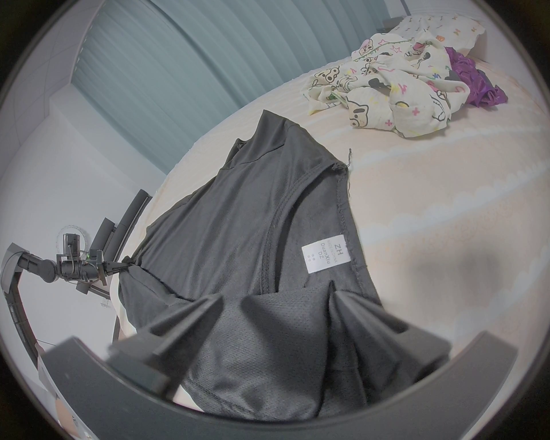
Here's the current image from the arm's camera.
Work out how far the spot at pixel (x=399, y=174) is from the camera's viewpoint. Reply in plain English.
10.4cm, roughly.
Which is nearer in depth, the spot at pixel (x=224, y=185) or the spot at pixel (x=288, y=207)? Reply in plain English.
The spot at pixel (x=288, y=207), I think.
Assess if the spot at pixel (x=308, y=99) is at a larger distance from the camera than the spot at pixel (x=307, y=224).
yes
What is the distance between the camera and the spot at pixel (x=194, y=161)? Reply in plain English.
The depth is 61.1cm.
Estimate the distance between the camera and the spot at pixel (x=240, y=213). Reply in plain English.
Somewhere near 18.0cm.
